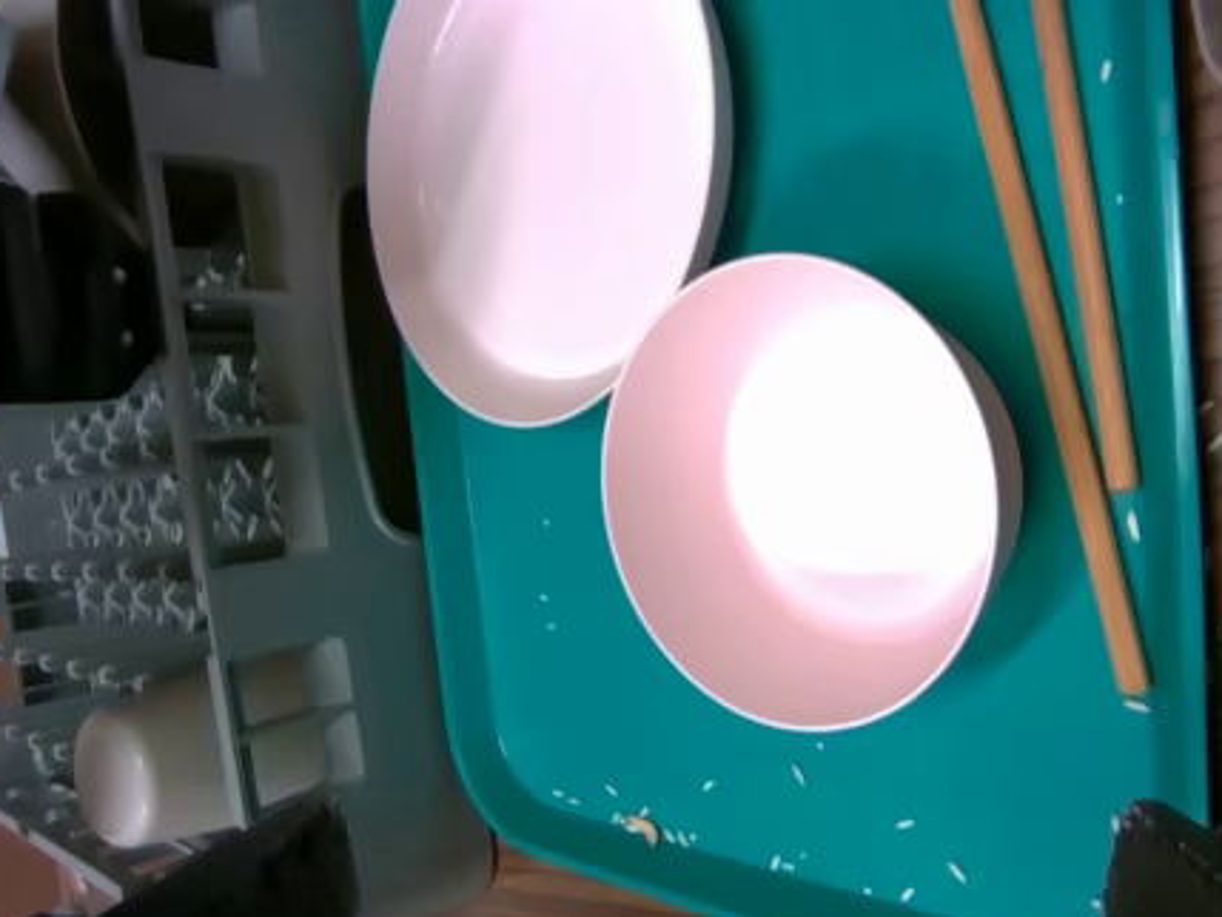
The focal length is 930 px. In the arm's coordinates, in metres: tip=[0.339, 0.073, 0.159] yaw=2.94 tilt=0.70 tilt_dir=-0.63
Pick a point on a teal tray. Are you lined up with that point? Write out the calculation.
Teal tray: pixel (1015, 756)
Going straight down, the gripper lands at: (1143, 573)
Error right in the picture ≈ -0.029 m
Error up in the picture ≈ -0.055 m
Picture right, in the arm's axes = (cos(yaw), sin(yaw)) = (cos(2.94), sin(2.94)) = (-0.980, 0.200)
Picture up, in the arm's axes = (-sin(yaw), cos(yaw)) = (-0.200, -0.980)
Move = error right · picture right + error up · picture up = -0.029 · (-0.980, 0.200) + (-0.055) · (-0.200, -0.980) = (0.039, 0.048) m
Target = tip + move = (0.339, 0.073) + (0.039, 0.048) = (0.378, 0.121) m
Length of the move = √(0.039² + 0.048²) = 0.062 m
Lined up (within 0.02 m)? 0.062 ≥ 0.02, so no
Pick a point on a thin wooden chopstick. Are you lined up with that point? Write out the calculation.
Thin wooden chopstick: pixel (1123, 645)
Going straight down, the gripper lands at: (1143, 573)
Error right in the picture ≈ -0.003 m
Error up in the picture ≈ -0.017 m
Picture right, in the arm's axes = (cos(yaw), sin(yaw)) = (cos(2.94), sin(2.94)) = (-0.980, 0.200)
Picture up, in the arm's axes = (-sin(yaw), cos(yaw)) = (-0.200, -0.980)
Move = error right · picture right + error up · picture up = -0.003 · (-0.980, 0.200) + (-0.017) · (-0.200, -0.980) = (0.006, 0.016) m
Target = tip + move = (0.339, 0.073) + (0.006, 0.016) = (0.345, 0.089) m
Length of the move = √(0.006² + 0.016²) = 0.017 m
Lined up (within 0.02 m)? 0.017 < 0.02, so yes
